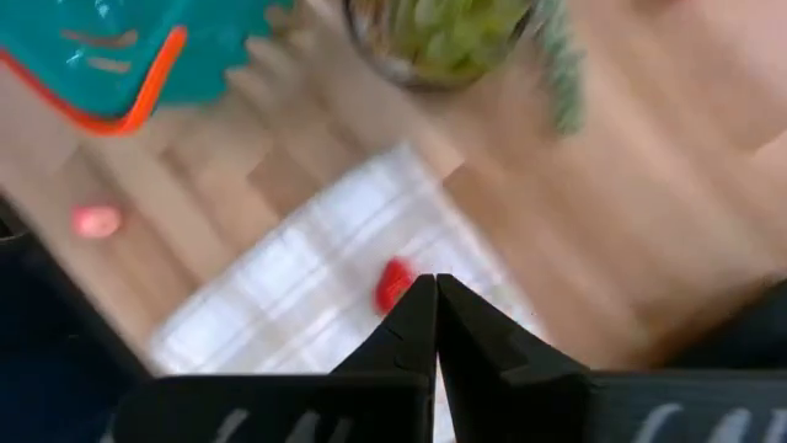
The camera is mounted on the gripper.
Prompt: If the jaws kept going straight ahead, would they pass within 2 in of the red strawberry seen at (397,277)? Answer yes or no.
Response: No

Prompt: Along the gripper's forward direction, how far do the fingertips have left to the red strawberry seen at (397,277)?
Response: About 0.137 m

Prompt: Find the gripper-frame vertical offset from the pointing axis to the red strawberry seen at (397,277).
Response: Down by 0.070 m

